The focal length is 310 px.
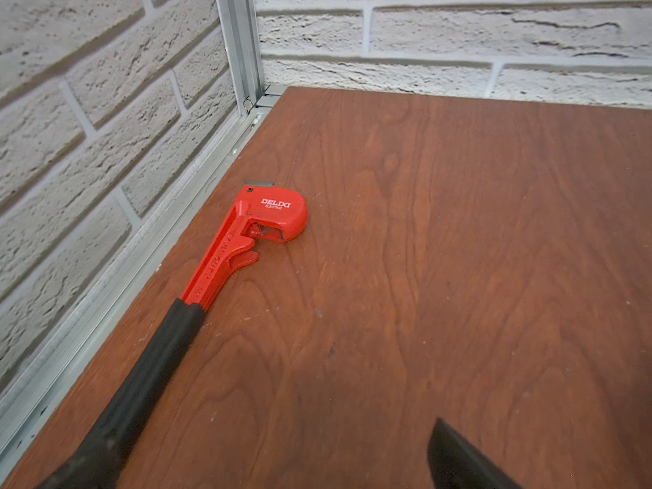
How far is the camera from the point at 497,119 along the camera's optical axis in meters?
0.337

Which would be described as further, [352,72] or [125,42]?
[352,72]

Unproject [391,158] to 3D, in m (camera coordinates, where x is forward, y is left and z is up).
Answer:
(0.305, -0.057, 0.073)

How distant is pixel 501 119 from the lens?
0.337 m

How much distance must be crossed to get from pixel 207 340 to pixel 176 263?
0.235 feet

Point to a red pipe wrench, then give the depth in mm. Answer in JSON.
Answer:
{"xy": [247, 231], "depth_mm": 231}

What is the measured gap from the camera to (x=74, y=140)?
8.72 inches

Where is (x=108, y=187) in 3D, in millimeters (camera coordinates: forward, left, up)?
(260, 199, 49)

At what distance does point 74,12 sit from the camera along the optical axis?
0.676 ft

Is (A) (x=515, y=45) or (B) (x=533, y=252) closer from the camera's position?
(B) (x=533, y=252)

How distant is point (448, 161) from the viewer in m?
0.300

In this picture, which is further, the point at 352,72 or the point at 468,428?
the point at 352,72

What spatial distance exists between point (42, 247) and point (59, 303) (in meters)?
0.050

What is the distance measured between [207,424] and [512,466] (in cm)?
15.0

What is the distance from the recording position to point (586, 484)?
0.153 m

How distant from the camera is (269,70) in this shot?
443mm

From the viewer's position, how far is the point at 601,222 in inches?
9.88

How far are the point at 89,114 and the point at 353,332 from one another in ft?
0.849
